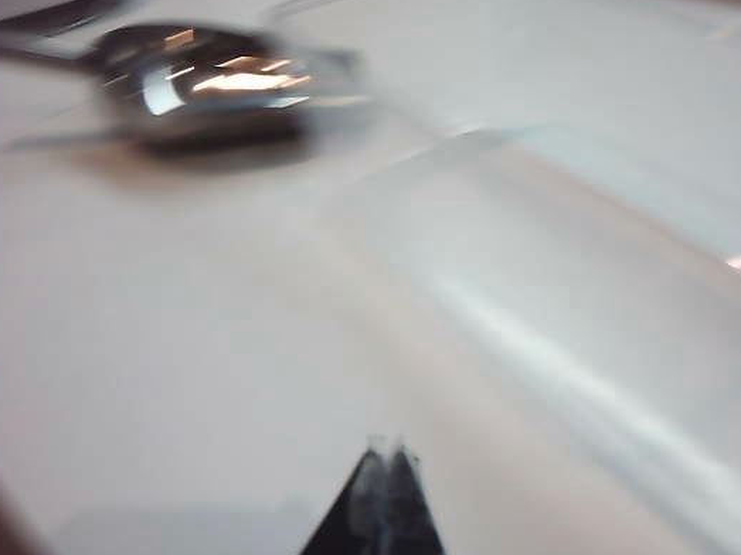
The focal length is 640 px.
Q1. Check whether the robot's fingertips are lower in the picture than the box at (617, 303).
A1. Yes.

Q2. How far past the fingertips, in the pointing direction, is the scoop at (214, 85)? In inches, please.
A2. 12.0 inches.

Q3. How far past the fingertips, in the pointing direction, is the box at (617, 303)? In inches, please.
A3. 6.3 inches.

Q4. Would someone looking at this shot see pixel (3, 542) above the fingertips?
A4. No.

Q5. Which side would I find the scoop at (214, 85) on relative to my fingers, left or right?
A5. Left.

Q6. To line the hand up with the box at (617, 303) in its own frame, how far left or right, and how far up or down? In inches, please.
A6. 3.4 inches right and 2.6 inches down.

